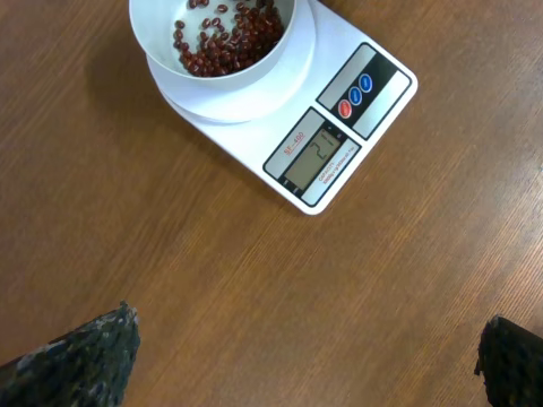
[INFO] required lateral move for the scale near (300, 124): left
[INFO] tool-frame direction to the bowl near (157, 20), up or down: up
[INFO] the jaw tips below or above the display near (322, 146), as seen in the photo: below
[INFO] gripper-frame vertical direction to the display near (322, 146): down
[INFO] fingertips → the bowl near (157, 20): 0.287 metres
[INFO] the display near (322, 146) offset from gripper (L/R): 0.007 metres to the right
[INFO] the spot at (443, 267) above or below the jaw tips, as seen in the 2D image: above
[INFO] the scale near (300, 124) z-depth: 0.311 metres
